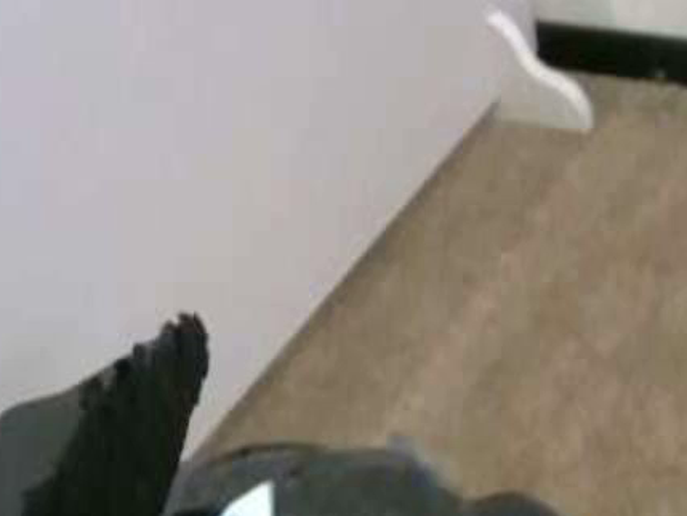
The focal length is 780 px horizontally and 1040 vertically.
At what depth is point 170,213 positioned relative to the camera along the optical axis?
0.706 meters

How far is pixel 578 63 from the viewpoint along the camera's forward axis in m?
1.035

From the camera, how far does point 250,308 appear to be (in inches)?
30.75

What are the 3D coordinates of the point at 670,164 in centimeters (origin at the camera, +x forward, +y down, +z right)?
(85.0, -8.2, 37.1)

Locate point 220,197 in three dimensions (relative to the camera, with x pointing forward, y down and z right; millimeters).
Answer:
(742, -40, -109)

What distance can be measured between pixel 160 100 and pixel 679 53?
615mm

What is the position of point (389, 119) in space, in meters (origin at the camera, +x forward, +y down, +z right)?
(0.882, -0.115, 0.054)

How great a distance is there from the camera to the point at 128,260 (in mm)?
685

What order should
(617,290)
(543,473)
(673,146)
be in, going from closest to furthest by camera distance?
(543,473) < (617,290) < (673,146)

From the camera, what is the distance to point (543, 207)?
0.869m

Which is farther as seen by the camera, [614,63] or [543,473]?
[614,63]

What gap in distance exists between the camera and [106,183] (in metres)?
0.664

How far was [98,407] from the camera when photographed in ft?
0.328

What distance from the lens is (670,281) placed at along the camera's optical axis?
731mm

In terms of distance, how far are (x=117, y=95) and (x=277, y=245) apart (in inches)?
7.70

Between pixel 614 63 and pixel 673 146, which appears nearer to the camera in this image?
pixel 673 146

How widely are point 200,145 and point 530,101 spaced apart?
1.480ft

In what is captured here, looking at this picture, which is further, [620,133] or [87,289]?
[620,133]

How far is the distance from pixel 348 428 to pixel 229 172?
208 millimetres

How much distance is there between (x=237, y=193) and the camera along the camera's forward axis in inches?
29.64

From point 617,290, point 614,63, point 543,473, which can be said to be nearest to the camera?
point 543,473

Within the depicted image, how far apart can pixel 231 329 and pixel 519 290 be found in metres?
0.288

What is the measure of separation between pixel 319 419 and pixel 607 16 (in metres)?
0.551
